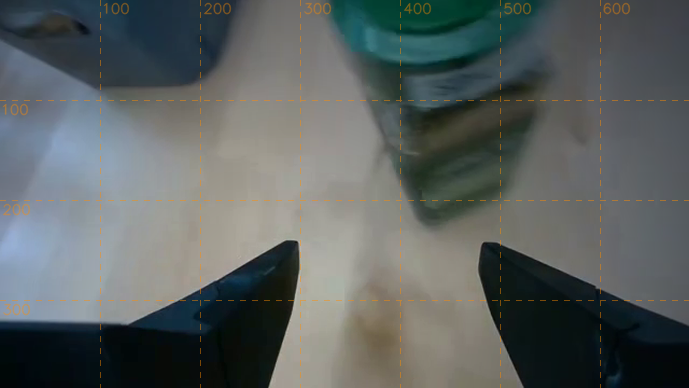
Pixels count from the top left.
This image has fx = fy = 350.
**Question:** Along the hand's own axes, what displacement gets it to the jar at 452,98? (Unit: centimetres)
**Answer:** 1.4 centimeters to the right, then 4.9 centimeters up, then 1.4 centimeters back

